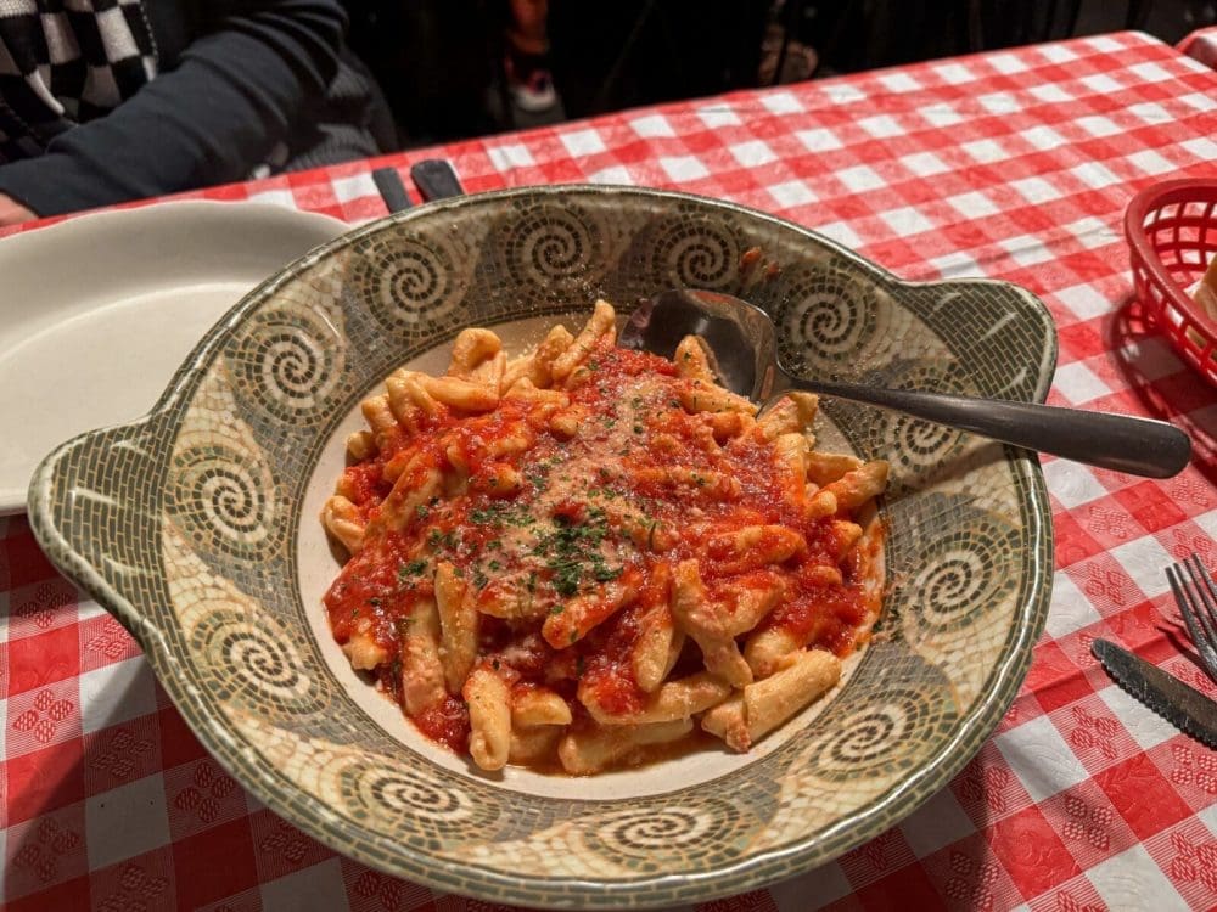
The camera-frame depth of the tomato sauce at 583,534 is 37.0 cm.
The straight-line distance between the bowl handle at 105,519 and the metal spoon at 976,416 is 28.4 cm.
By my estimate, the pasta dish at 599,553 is 36.7 cm from the camera.
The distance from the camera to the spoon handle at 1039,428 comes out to 35.5 cm.
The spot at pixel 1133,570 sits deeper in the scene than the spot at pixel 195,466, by 8.0 cm.
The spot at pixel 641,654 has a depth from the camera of 35.8 cm.
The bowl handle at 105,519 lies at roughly 32.4 cm from the camera.
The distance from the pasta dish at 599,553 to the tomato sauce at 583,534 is 0.9 cm.
